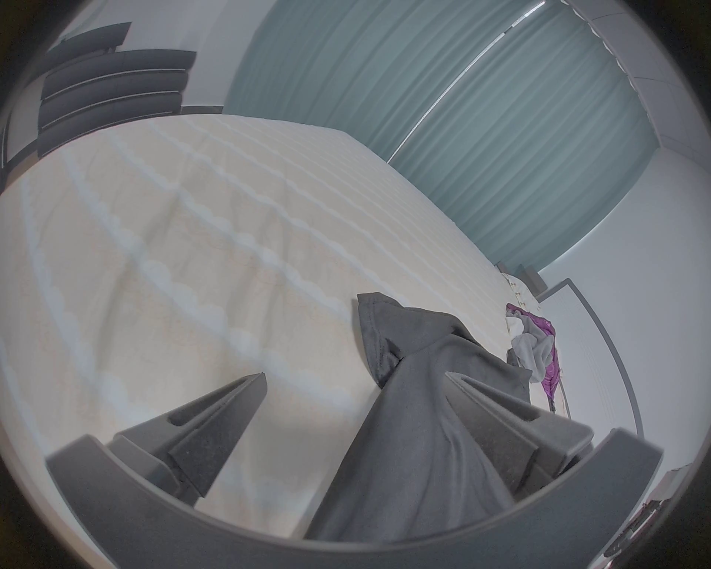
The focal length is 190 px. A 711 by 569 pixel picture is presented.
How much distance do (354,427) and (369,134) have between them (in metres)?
1.622

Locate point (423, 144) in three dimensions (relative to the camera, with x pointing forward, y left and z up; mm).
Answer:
(1148, -492, 1003)

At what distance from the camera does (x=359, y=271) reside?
0.243m

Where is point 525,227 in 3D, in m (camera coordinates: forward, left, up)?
(1.264, -1.453, 0.487)

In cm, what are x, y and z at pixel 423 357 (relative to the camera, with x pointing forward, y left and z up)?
(20.3, -7.7, -8.2)

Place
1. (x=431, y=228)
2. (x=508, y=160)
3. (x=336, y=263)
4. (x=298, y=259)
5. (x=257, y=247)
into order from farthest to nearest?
(x=508, y=160)
(x=431, y=228)
(x=336, y=263)
(x=298, y=259)
(x=257, y=247)

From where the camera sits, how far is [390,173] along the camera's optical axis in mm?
889

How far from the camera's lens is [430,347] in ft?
0.745

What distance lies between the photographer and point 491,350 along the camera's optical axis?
35.2 centimetres

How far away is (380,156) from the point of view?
1274 mm

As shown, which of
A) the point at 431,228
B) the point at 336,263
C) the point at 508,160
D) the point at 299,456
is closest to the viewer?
the point at 299,456

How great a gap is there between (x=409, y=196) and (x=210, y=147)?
0.735m

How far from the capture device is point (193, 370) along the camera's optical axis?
91mm

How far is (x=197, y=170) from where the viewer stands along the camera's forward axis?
0.585 feet

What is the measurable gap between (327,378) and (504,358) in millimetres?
460

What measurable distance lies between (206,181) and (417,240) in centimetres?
43.5

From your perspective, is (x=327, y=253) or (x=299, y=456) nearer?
(x=299, y=456)

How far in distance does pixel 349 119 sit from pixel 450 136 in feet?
2.430

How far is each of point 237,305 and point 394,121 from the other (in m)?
1.569

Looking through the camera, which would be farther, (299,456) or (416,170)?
(416,170)

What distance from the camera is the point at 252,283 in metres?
0.150

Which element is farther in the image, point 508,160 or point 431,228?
point 508,160

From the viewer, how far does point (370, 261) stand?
27.4cm
